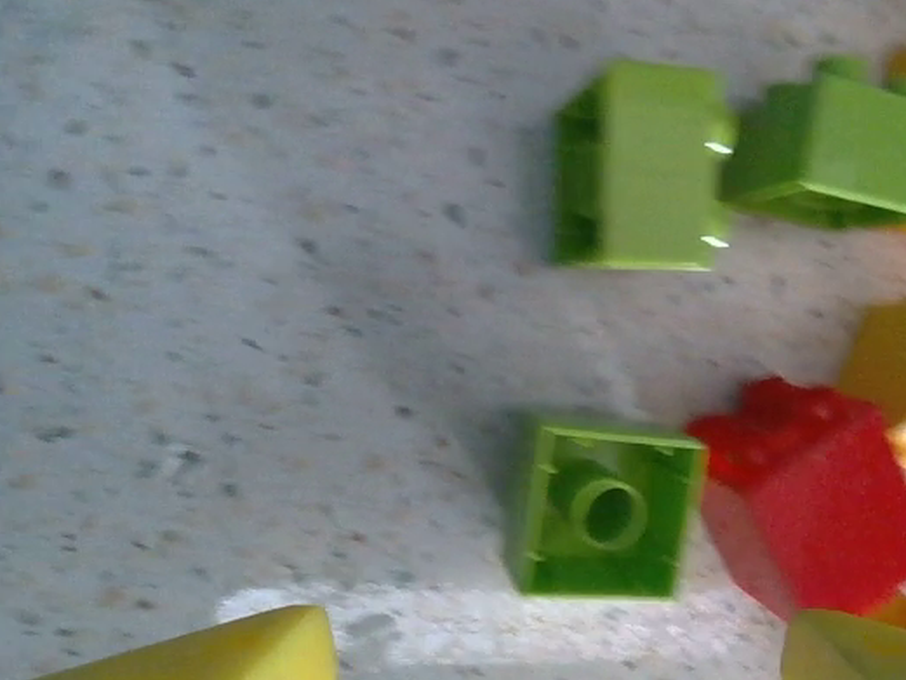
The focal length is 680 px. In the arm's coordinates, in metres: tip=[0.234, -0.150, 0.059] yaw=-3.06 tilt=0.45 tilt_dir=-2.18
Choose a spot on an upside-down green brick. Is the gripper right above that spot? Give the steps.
Upside-down green brick: pixel (606, 508)
Where the gripper would land: (504, 556)
Offset right in the picture ≈ 0.020 m
Offset up in the picture ≈ 0.007 m
Picture right, in the arm's axes = (cos(yaw), sin(yaw)) = (cos(-3.06), sin(-3.06)) = (-0.997, -0.082)
Picture up, in the arm's axes = (-sin(yaw), cos(yaw)) = (0.082, -0.997)
Move = offset right × picture right + offset up × picture up = 0.020 × (-0.997, -0.082) + 0.007 × (0.082, -0.997) = (-0.019, -0.009) m
Target = tip + move = (0.234, -0.150) + (-0.019, -0.009) = (0.215, -0.159) m
Distance to move = √((-0.019)² + (-0.009)²) = 0.021 m
Lined up (within 0.02 m)? 0.021 ≥ 0.02, so no
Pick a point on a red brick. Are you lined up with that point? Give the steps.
Red brick: pixel (818, 500)
Where the gripper would land: (504, 556)
Offset right in the picture ≈ 0.056 m
Offset up in the picture ≈ 0.010 m
Picture right, in the arm's axes = (cos(yaw), sin(yaw)) = (cos(-3.06), sin(-3.06)) = (-0.997, -0.082)
Picture up, in the arm's axes = (-sin(yaw), cos(yaw)) = (0.082, -0.997)
Move = offset right × picture right + offset up × picture up = 0.056 × (-0.997, -0.082) + 0.010 × (0.082, -0.997) = (-0.055, -0.015) m
Target = tip + move = (0.234, -0.150) + (-0.055, -0.015) = (0.179, -0.165) m
Distance to move = √((-0.055)² + (-0.015)²) = 0.057 m
Lined up (within 0.02 m)? 0.057 ≥ 0.02, so no
